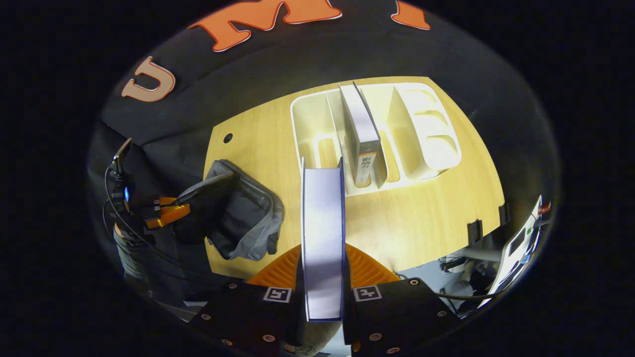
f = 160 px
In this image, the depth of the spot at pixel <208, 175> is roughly 22 inches.
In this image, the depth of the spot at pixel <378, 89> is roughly 12 inches.
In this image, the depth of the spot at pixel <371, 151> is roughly 9 inches.
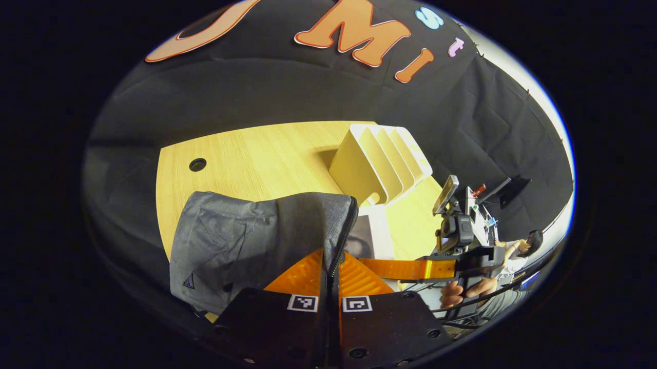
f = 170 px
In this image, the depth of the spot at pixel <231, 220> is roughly 12 inches.
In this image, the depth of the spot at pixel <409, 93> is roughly 30 inches.
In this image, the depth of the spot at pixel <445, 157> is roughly 39 inches.
